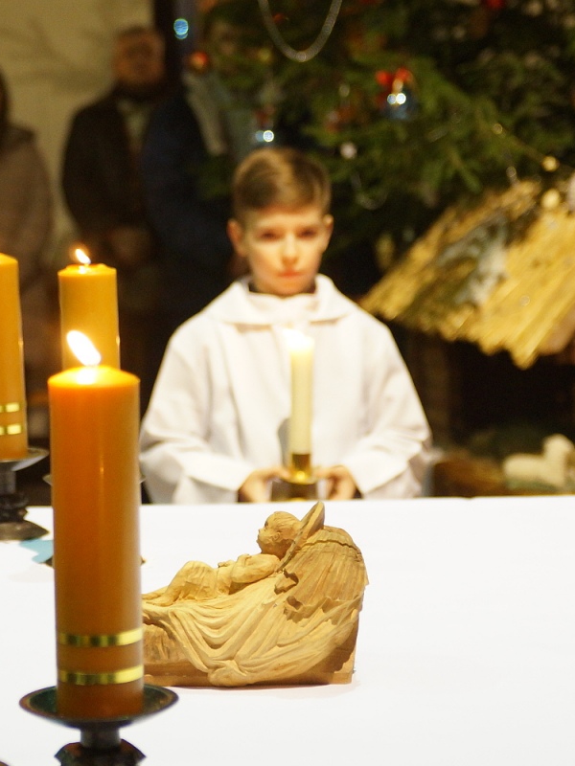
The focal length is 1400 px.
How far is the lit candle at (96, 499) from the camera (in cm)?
105.0
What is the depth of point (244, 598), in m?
1.463
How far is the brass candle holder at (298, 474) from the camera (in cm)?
236.7
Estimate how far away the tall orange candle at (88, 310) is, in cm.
185.4
